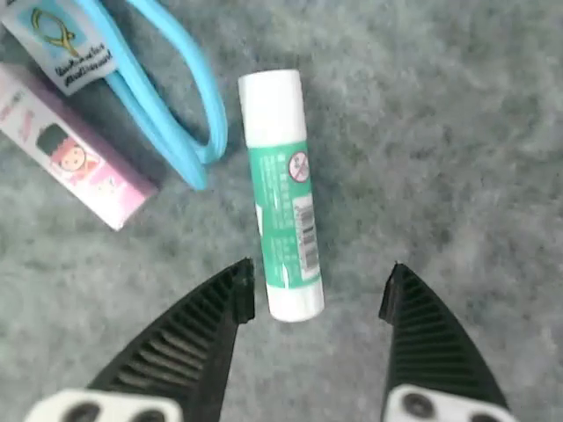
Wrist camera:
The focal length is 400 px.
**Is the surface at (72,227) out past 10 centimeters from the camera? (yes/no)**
Yes.

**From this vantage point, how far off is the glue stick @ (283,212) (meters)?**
0.134 meters.

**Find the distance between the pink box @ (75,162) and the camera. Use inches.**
5.2 inches.

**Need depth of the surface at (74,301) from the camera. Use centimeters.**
15.9 centimeters.

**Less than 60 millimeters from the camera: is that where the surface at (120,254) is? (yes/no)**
No.

